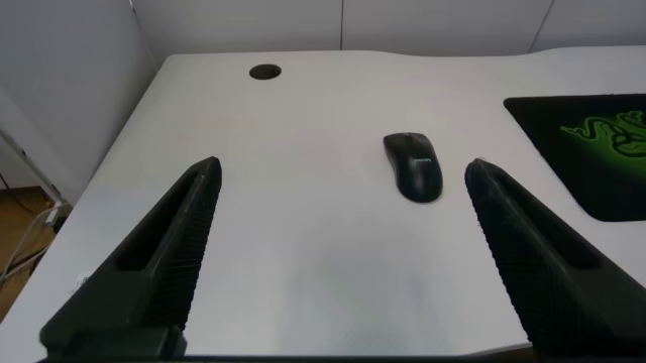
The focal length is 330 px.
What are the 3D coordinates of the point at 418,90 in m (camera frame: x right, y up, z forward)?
(0.173, 0.154, 0.554)

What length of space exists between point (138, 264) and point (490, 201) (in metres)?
0.102

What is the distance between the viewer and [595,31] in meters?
0.674

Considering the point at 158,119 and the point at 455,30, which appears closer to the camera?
the point at 158,119

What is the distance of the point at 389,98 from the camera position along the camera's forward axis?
537mm

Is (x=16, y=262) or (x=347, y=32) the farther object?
(x=16, y=262)

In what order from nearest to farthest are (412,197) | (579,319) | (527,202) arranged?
(579,319) → (527,202) → (412,197)

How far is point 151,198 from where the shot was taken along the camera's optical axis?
0.390m

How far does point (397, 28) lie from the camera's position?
2.175 feet

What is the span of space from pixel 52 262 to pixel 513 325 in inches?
17.62

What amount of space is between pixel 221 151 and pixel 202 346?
0.828 feet

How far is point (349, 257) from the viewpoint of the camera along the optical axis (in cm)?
33.1

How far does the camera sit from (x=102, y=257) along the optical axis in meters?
0.335

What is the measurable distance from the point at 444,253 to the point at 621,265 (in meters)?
0.176

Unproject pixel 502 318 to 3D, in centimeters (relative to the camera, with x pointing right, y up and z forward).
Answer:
(16.5, -12.3, 28.8)

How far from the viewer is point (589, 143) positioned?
0.455m

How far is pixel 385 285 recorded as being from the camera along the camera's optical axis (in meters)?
0.310

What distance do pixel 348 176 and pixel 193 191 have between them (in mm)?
323

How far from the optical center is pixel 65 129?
375 mm

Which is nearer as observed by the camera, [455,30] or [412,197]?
[412,197]

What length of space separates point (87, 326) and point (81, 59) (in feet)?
1.562

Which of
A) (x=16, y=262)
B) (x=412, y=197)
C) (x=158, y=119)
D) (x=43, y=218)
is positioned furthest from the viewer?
(x=43, y=218)

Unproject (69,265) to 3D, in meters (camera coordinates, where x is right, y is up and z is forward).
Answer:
(-0.252, -0.087, 0.328)
